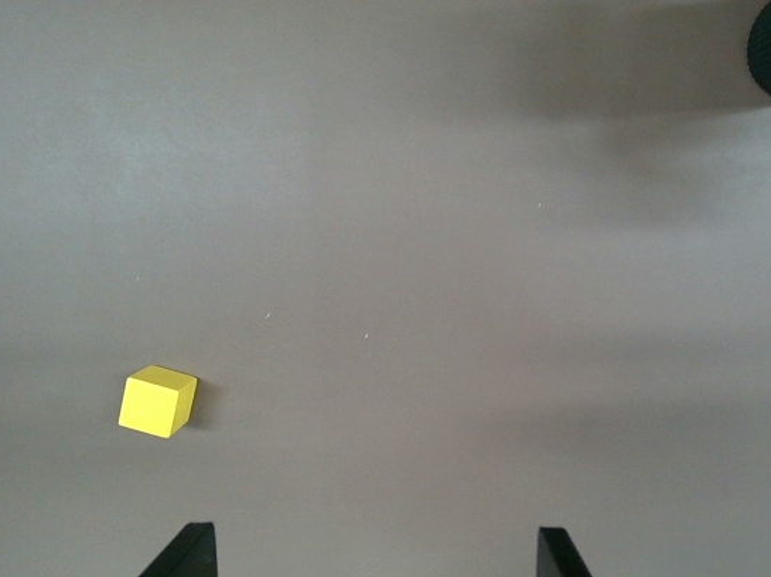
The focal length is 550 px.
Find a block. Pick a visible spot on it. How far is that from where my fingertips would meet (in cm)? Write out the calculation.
Where the fingertips would meet: pixel (382, 540), depth ≈ 16.4 cm
Block: pixel (157, 396), depth ≈ 50.6 cm
Forward = object depth − fingertip depth = 50.6 − 16.4 = 34.2 cm
Right of the fingertips ≈ -23.1 cm
Down from the fingertips ≈ -0.9 cm
Straight-line distance = √(forward² + right² + down²) = √(34.2² + (-23.1)² + (-0.9)²) = 41.3 cm
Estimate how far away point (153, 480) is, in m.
0.57
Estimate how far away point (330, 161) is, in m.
0.51
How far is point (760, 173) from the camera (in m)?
0.52
